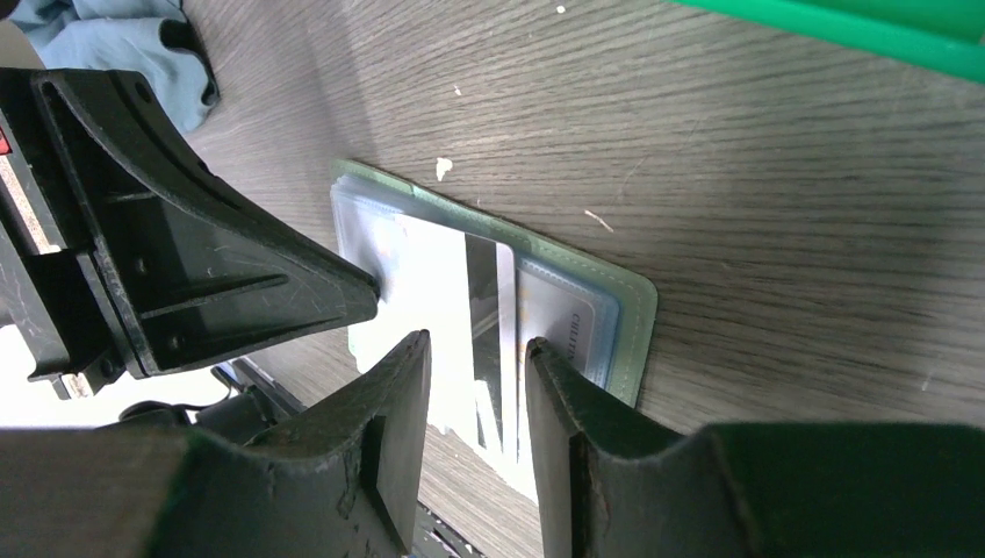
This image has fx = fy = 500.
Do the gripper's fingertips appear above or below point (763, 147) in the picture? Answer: Below
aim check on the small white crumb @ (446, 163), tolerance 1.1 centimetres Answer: Nope
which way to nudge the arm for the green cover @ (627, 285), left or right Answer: Right
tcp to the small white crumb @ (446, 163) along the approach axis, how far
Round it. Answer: ~6 centimetres
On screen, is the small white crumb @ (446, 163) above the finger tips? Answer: Yep
